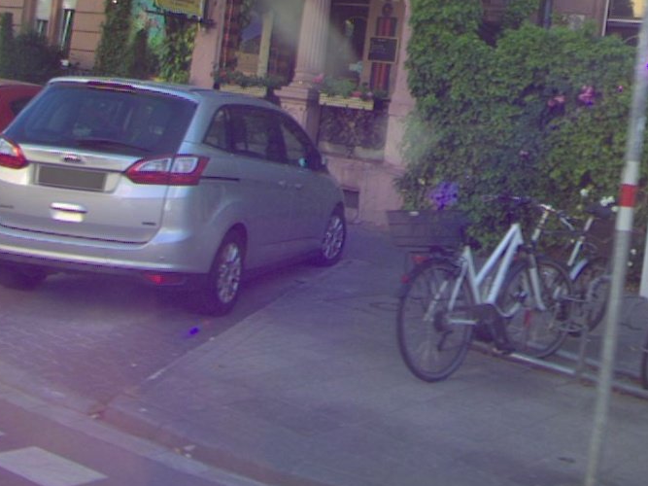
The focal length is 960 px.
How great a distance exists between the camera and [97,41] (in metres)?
20.1

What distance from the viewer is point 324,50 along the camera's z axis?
13.8 m

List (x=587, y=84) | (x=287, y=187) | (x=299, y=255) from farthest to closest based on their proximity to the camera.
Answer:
(x=587, y=84) > (x=299, y=255) > (x=287, y=187)

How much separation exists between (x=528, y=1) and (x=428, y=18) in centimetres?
230

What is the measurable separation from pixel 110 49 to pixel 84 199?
13439mm

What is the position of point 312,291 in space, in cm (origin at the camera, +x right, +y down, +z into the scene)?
(-7, 39, 850)

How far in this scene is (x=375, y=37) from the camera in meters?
15.2

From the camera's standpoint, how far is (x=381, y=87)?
15033 mm

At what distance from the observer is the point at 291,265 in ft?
29.7

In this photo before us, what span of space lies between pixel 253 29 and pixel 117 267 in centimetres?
1105

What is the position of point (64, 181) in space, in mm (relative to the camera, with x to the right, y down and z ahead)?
(-1713, -423, 6992)

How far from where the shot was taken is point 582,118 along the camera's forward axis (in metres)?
10.3

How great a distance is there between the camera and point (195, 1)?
14.7 metres

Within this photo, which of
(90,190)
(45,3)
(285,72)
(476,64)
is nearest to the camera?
(90,190)

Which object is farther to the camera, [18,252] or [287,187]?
[287,187]

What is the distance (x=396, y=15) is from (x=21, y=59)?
7.68 metres

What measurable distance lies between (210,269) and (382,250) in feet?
14.3

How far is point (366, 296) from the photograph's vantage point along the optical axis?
8463mm

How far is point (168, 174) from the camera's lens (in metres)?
6.90

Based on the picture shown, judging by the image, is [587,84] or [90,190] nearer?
[90,190]

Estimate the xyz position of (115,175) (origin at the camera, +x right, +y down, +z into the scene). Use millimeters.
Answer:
(-1391, -460, 6979)

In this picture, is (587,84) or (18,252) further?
(587,84)

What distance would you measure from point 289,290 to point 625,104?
161 inches
